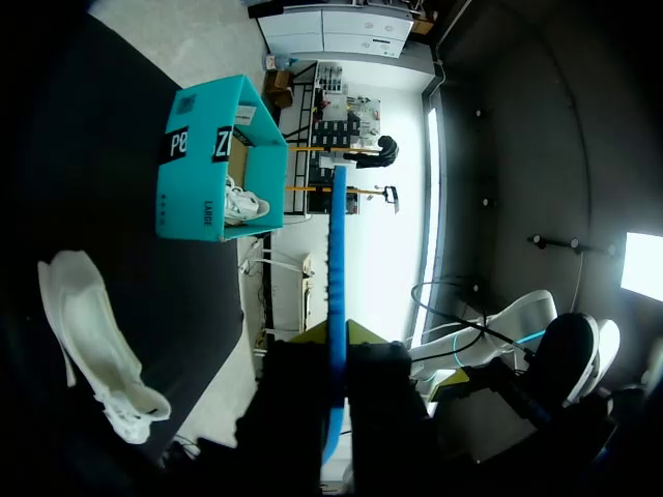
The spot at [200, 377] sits 15.3 inches from the camera.
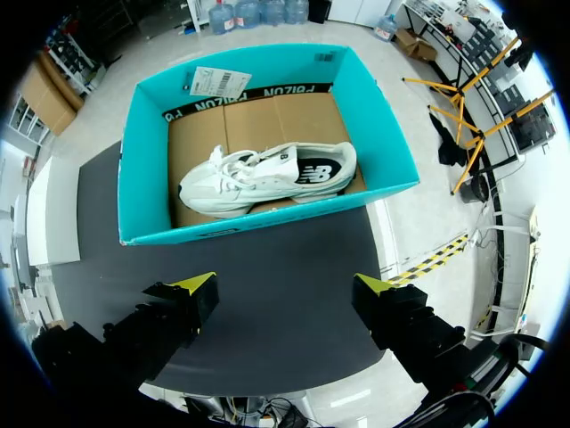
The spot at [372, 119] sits 10.6 inches from the camera.
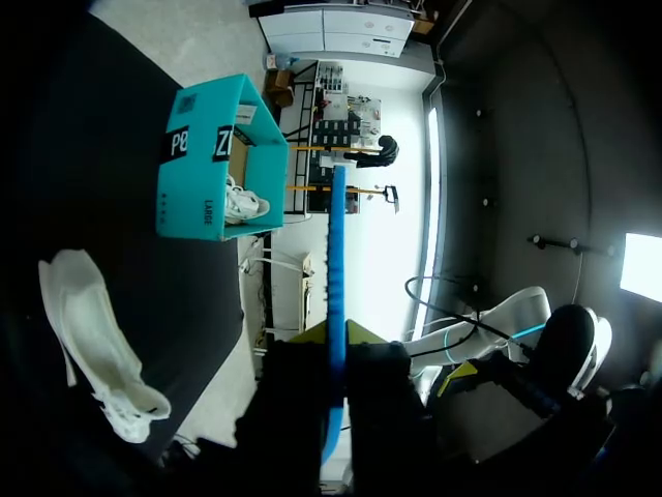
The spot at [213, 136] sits 10.6 inches from the camera.
